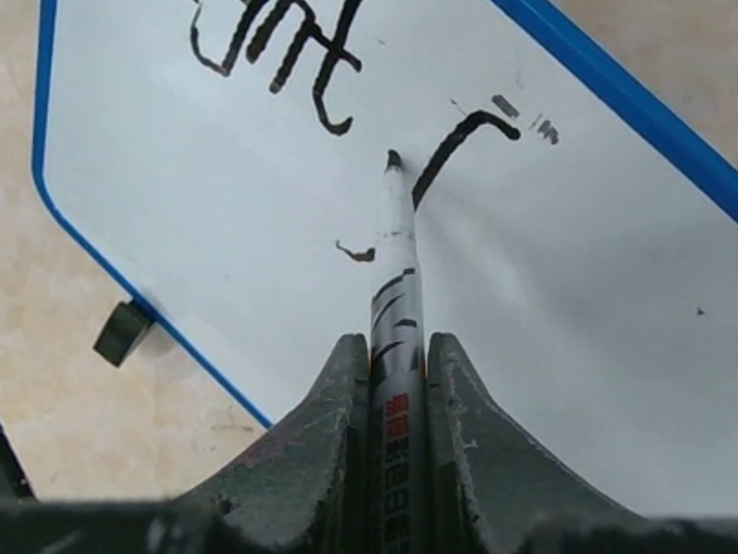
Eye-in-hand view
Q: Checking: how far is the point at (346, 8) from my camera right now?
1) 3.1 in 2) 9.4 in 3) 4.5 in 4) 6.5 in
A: 4
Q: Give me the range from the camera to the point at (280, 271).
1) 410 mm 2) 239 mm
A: 2
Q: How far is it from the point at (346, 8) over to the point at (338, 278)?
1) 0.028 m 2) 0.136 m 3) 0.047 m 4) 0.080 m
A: 4
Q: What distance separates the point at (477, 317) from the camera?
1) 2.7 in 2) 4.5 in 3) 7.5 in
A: 3
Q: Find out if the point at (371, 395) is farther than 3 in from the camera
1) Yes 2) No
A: 1
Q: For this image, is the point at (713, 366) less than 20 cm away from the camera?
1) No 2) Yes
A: 2
